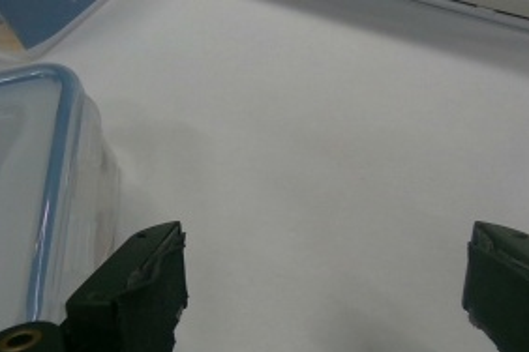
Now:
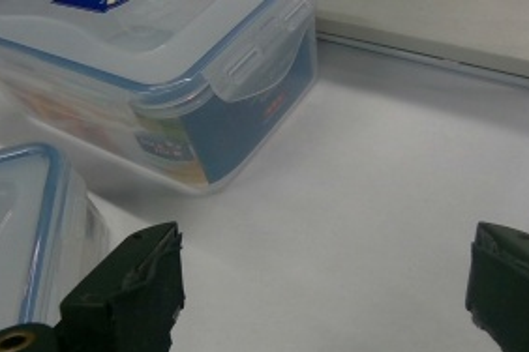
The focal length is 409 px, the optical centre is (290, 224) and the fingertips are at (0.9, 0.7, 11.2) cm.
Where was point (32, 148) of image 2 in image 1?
[42, 71]
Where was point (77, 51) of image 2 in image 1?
out of view
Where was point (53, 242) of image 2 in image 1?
[69, 169]
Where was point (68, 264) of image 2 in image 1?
[85, 192]
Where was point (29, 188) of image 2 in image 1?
[39, 112]
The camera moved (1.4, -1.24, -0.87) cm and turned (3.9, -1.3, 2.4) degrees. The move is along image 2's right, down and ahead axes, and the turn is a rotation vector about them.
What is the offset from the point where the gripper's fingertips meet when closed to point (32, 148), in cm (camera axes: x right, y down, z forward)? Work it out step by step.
Same point in image 1: (42, 71)
Lens distortion: small
With the camera's turn undone = (42, 71) rotated by (-3.9, 1.3, -2.4) degrees = (54, 114)
Shift in y = 114 - 148 = -34 px
Pixels from centre = 114 - 224 = -110 px
Depth = (focal length · move down - pixels from centre · move ahead) / shift = (409 · (-1.24) - (-110) · (-0.87)) / (-34) = (-507.16 - 95.7) / (-34) = -602.86 / (-34) = 17.7 cm
Right of the camera = (x - centre x) · depth / focal length = (32 - 290) · 17.7 / 409 = -11.2 cm
Down from the camera = (y - centre y) · depth / focal length = (148 - 224) · 17.7 / 409 = -3.3 cm
From the fingertips = (right, down, depth) - fingertips = (-11.2, -3.3, 17.7) - (0.9, 0.7, 11.2) = (-12.1, -4.0, 6.5) cm
Would closing now pinch that exact spot? no
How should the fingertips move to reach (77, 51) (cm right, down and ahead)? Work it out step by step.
Same point in image 1: out of view, so can't triangulate
Estimated depth ≈ 18.0 cm
Right of the camera = (x - centre x) · depth / focal length = (77 - 290) · 18.0 / 409 = -9.4 cm
Down from the camera = (y - centre y) · depth / focal length = (51 - 224) · 18.0 / 409 = -7.6 cm
From the fingertips = (right, down, depth) - fingertips = (-9.4, -7.6, 18.0) - (0.9, 0.7, 11.2) = (-10.3, -8.3, 6.8) cm
Would closing now pinch that exact spot? no
